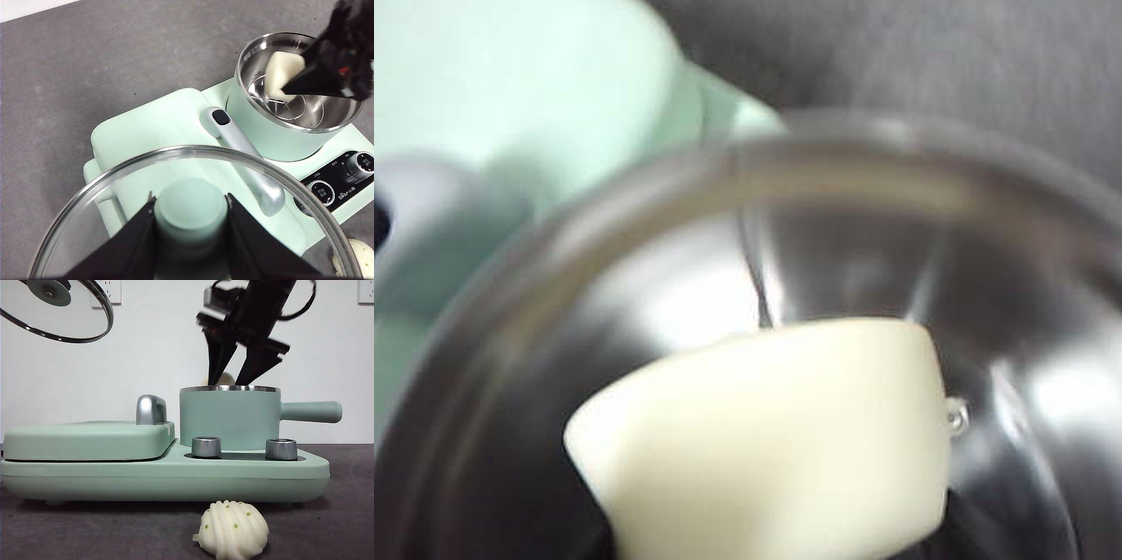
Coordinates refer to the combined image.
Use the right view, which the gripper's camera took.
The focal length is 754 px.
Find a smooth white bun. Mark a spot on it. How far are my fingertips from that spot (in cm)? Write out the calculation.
Where the fingertips would meet: pixel (781, 511), depth ≈ 12.3 cm
Smooth white bun: pixel (771, 459), depth ≈ 10.4 cm
Ahead = object depth − fingertip depth = 10.4 − 12.3 = -1.9 cm
Right of the fingertips ≈ -0.2 cm
Down from the fingertips ≈ -1.2 cm
Straight-line distance = √(ahead² + right² + down²) = √((-1.9)² + (-0.2)² + (-1.2)²) = 2.3 cm
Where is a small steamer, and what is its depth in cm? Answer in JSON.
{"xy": [896, 181], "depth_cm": 12.7}
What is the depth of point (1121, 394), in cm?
13.0
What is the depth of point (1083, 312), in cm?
12.6
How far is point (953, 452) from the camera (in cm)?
15.3
